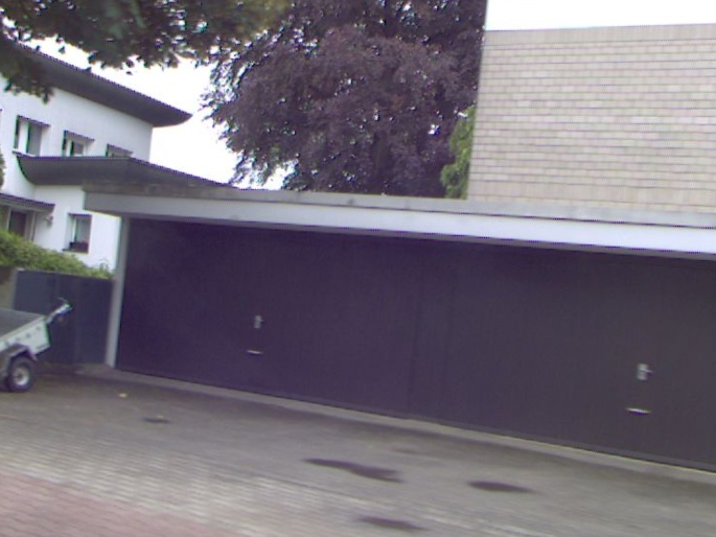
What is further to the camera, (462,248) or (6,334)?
(462,248)

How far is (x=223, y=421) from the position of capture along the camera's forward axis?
36.0 ft

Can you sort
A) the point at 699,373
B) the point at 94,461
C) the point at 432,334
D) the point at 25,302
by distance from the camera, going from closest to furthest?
the point at 94,461, the point at 699,373, the point at 432,334, the point at 25,302

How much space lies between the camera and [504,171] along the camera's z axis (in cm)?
1841

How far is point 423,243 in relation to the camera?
1295 cm

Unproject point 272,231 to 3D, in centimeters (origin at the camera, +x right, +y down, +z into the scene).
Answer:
(-118, -48, 1400)

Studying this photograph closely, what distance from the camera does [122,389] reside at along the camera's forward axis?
42.6 ft

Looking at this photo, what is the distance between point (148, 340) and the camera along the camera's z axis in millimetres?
14799

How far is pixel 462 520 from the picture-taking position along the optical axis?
23.3 feet

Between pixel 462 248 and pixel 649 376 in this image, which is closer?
pixel 649 376

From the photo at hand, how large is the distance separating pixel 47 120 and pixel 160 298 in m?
20.8

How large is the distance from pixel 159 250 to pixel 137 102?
75.9 ft

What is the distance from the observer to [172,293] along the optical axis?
14.7 m

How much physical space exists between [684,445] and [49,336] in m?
7.23

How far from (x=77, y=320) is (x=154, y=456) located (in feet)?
22.2

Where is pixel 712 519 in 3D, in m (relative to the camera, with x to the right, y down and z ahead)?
(2.86, 1.97, 8.43)

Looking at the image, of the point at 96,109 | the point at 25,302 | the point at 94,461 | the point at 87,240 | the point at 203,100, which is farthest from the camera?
the point at 203,100

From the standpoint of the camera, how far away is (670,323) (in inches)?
452

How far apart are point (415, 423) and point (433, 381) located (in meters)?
0.54

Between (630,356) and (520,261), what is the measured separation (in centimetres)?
167

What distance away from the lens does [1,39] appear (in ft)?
38.7

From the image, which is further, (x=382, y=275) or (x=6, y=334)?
(x=382, y=275)

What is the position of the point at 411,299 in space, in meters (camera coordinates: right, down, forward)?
(0.65, 0.38, 12.95)
